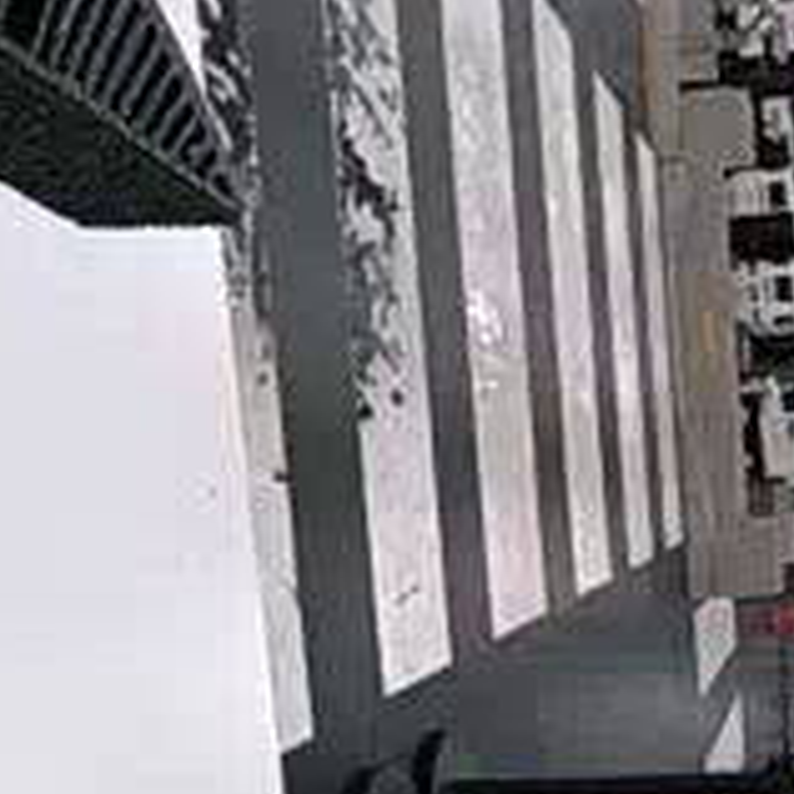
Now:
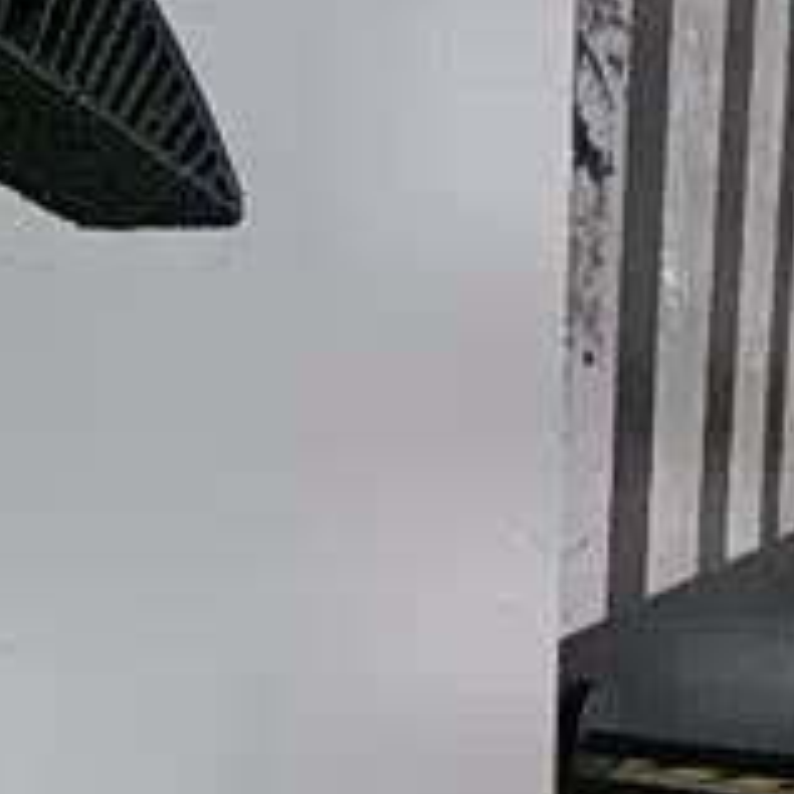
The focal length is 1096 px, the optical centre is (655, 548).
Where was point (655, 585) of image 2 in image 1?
[503, 625]
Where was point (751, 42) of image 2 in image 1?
[534, 83]
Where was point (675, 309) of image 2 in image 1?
[488, 345]
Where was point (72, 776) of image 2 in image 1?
out of view
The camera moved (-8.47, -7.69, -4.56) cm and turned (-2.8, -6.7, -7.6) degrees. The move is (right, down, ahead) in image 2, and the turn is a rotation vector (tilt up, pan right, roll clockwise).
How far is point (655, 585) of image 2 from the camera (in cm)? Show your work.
Same point in image 1: (503, 625)
Lens distortion: small
With the camera's turn undone = (503, 625) rotated by (2.8, 6.7, 7.6) degrees = (627, 559)
Parallax in x = 627 - 655 = -28 px
Pixels from centre = 627 - 655 = -28 px
Depth = (focal length × move right - pixels from centre × move ahead) / parallax = (1096 × (-8.47) - (-28) × (-4.56)) / (-28) = (-9283.12 - 127.68) / (-28) = -9410.8 / (-28) = 336.1 cm
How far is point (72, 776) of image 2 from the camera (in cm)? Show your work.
Same point in image 1: out of view, so can't triangulate
Estimated depth ≈ 31.7 cm
